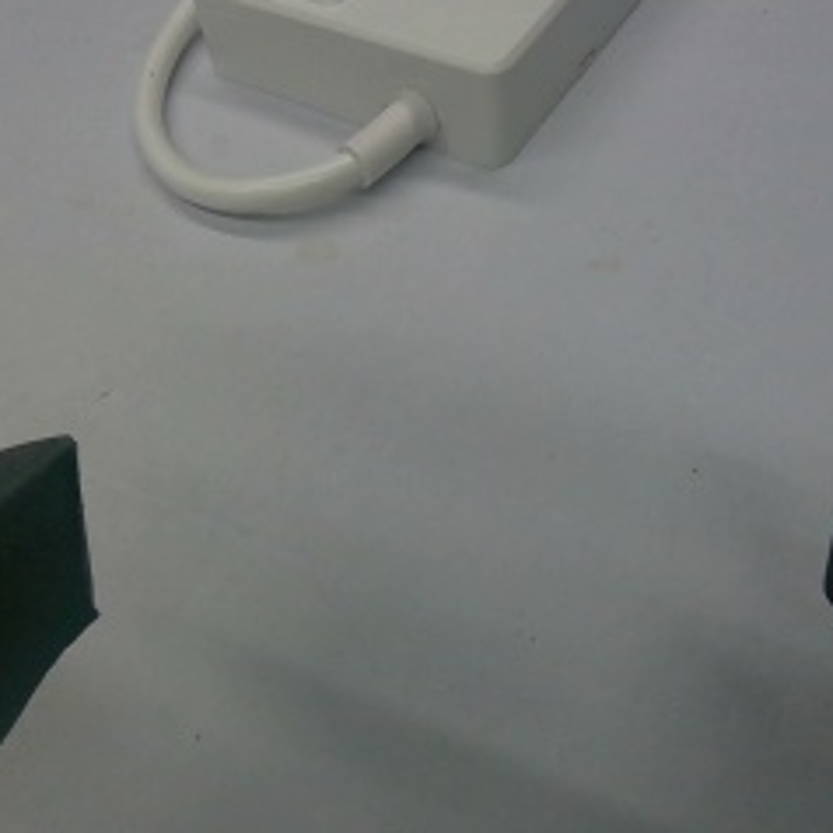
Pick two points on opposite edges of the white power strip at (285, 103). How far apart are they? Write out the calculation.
True size ≈ 9.9 cm
Edges: (141, 103), (554, 103)
Size in the image = 554 - 141 = 413 px
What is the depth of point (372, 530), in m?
0.126
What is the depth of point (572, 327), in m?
0.143
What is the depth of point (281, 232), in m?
0.165
